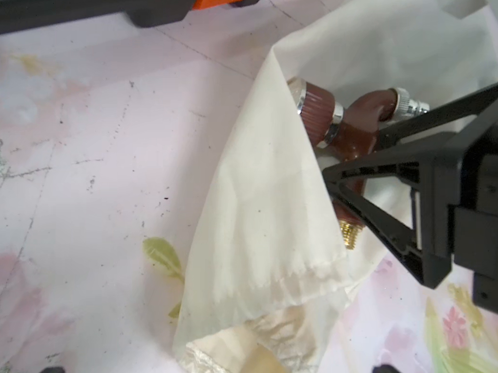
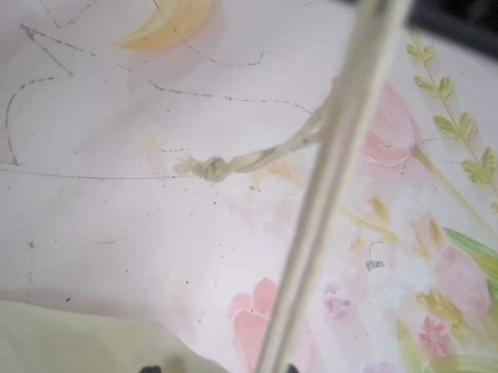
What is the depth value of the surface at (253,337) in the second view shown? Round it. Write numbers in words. eight inches
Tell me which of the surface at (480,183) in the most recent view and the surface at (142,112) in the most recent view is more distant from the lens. the surface at (480,183) in the most recent view
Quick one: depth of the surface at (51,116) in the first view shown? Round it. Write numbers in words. seven inches
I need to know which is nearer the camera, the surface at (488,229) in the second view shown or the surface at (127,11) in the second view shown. the surface at (127,11) in the second view shown
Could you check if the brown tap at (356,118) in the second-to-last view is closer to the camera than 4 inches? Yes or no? no
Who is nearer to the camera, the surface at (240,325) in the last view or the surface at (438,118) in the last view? the surface at (240,325) in the last view
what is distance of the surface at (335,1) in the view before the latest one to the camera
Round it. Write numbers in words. twelve inches
